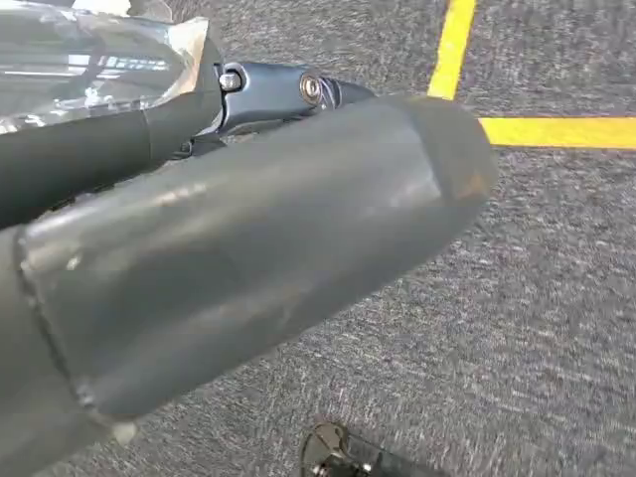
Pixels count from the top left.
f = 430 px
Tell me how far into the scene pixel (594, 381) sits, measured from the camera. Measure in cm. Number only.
56.0
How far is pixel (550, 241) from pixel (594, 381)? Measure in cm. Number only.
19.1
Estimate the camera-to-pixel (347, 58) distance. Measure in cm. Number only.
82.3
